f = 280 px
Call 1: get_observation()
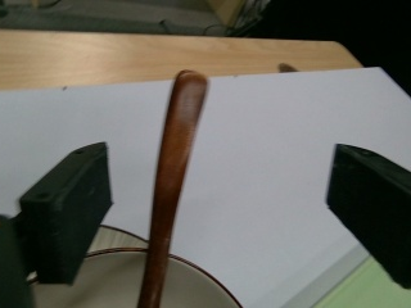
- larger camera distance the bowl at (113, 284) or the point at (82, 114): The point at (82, 114).
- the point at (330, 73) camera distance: 0.469 meters.
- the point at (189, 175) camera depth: 0.241 meters.
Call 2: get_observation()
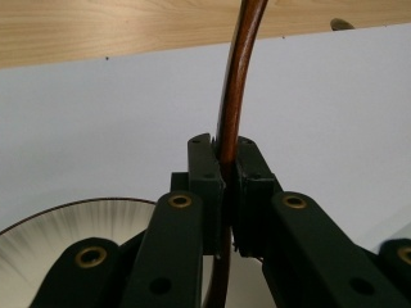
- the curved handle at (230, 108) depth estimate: 0.091 meters.
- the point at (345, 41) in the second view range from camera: 0.364 meters.
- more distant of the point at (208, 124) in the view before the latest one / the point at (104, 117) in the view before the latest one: The point at (208, 124) in the view before the latest one.
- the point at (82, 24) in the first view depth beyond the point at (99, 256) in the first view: 1.296 meters.
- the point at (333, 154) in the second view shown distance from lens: 0.271 meters.
